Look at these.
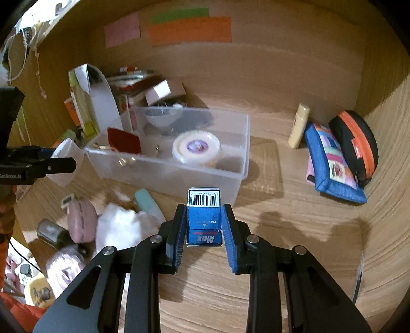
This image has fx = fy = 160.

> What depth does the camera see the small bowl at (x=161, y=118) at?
0.318 m.
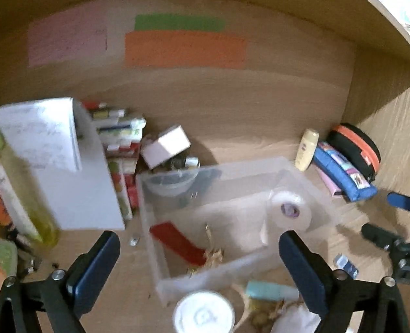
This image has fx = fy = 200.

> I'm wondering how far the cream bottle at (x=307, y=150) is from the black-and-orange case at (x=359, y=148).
0.126 m.
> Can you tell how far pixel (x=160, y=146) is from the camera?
0.288 m.
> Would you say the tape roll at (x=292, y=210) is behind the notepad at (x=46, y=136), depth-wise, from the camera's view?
Yes.
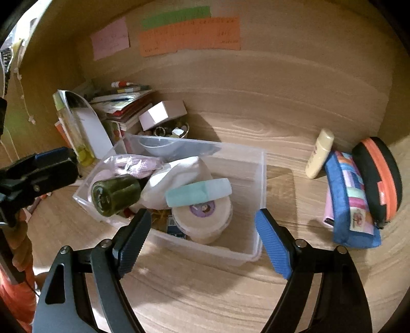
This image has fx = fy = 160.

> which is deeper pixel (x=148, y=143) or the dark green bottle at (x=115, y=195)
Pixel (x=148, y=143).
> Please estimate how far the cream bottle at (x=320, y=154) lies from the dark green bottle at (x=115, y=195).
0.306 m.
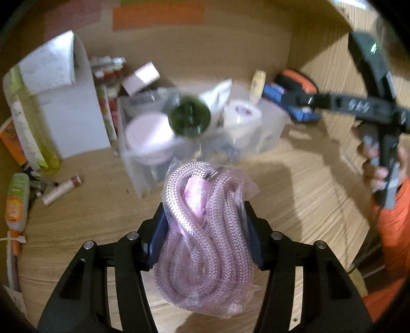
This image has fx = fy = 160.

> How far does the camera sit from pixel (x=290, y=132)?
0.339 m.
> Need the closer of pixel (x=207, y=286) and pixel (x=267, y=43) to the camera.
Pixel (x=207, y=286).
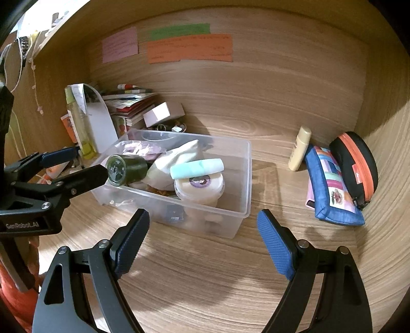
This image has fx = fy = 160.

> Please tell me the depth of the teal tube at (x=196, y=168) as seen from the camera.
0.203 m.
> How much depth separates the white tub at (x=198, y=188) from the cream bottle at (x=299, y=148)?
0.077 m.
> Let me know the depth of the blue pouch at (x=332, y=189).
0.189 m.
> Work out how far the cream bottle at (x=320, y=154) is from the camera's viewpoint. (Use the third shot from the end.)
0.217 m.
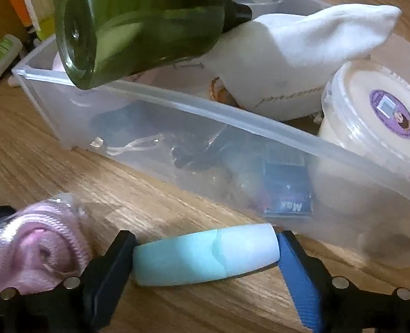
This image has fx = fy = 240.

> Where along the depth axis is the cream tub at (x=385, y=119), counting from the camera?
0.079 m.
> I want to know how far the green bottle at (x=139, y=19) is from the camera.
0.055 m.
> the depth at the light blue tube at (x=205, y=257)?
0.100 m.
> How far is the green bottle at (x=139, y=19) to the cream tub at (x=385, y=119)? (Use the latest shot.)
0.100 m.
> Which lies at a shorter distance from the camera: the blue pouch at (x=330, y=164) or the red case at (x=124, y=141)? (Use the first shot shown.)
The blue pouch.
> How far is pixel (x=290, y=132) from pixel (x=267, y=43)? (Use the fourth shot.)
0.287 m.
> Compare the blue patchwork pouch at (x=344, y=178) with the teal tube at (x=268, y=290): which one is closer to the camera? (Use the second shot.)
The teal tube.
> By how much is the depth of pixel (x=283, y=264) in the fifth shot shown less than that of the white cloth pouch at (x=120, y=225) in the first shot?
0.060 m.
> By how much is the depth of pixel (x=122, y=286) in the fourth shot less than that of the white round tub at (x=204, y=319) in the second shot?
0.114 m.
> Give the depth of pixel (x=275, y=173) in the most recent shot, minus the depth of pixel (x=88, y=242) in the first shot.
-0.089 m.
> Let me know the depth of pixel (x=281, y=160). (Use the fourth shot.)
0.261 m.
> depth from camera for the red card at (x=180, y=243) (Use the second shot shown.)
0.224 m.
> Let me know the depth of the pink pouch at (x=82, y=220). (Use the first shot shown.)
0.146 m.
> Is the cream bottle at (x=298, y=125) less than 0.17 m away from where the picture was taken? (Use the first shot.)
No.
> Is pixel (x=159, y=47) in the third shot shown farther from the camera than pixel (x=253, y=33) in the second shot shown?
No.
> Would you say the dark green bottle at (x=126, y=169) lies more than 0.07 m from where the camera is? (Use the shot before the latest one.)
Yes.
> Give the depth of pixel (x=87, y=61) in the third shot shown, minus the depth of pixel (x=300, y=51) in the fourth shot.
-0.044 m.
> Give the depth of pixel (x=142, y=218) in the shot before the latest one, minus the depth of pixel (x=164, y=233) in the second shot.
-0.114 m.
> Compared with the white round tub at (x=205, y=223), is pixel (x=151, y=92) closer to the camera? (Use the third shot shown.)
No.
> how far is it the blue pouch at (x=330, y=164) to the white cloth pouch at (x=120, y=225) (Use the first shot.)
0.289 m.
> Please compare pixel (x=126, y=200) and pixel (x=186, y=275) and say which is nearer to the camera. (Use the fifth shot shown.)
Pixel (x=186, y=275).
